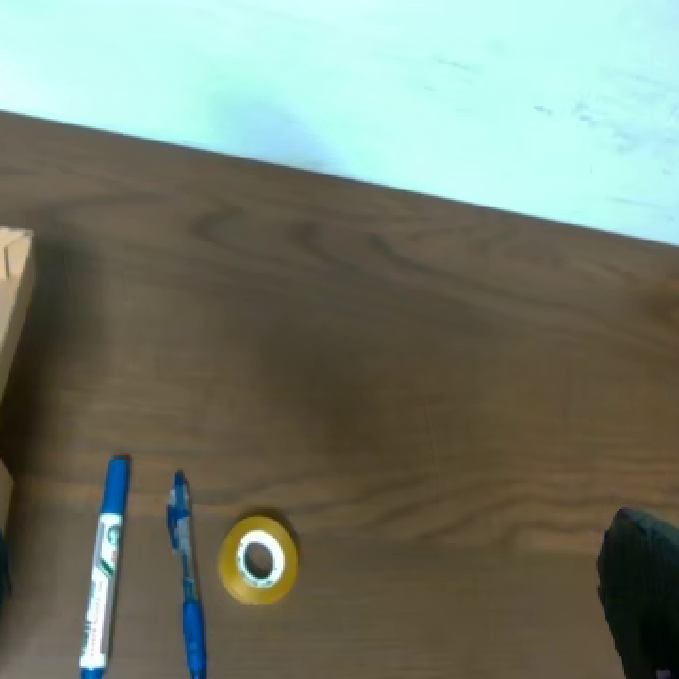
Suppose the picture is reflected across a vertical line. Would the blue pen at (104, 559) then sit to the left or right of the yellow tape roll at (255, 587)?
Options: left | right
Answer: right
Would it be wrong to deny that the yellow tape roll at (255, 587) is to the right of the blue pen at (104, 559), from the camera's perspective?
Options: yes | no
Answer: yes
